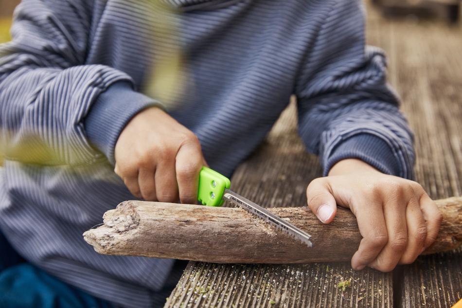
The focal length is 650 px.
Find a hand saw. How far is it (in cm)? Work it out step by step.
Position in the image: (222, 192)
Edge pixels: (199, 179), (312, 244)
Apparent size = √((312 − 199)² + (244 − 179)²) = 130 px
Real size ≈ 8.9 cm
Distance from the camera = focal length × real size ÷ apparent size = 650 × 8.9 ÷ 130 = 44.5 cm
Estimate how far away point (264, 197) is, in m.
0.53
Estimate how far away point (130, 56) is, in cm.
56.1
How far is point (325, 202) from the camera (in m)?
0.44
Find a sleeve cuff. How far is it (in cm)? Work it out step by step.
Position in the image: (114, 115)
Edge pixels: (92, 144), (133, 90)
Apparent size = √((133 − 92)² + (144 − 90)²) = 68 px
Real size ≈ 5.2 cm
Distance from the camera = focal length × real size ÷ apparent size = 650 × 5.2 ÷ 68 = 49.7 cm
